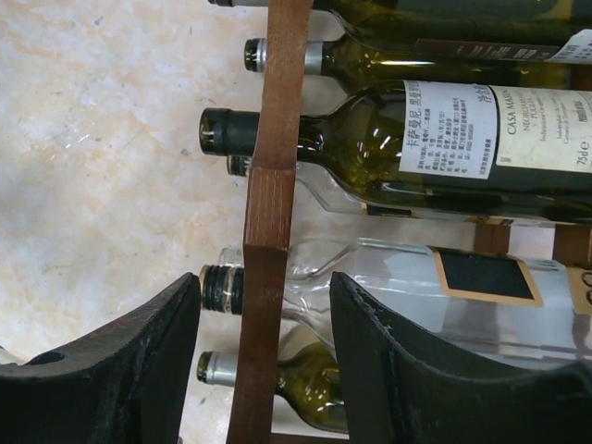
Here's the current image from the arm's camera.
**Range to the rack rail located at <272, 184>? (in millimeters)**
132

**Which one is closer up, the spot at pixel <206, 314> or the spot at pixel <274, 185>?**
spot at pixel <274, 185>

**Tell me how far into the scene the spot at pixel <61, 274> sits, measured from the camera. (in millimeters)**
380

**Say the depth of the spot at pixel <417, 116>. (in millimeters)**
208

